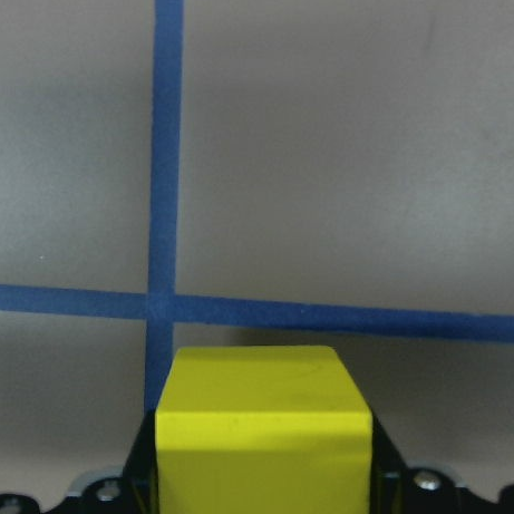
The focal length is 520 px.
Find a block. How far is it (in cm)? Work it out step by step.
Pixel: (264, 427)
Edge pixels: (156, 429), (371, 429)
Size in pixels = 371 - 156 = 215 px
Real size: about 5.1 cm
Depth = focal length * real size / size in pixels = 520 * 5.1 / 215 = 12.3 cm
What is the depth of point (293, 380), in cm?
13.8
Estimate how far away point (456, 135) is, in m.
0.173
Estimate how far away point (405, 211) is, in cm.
17.7
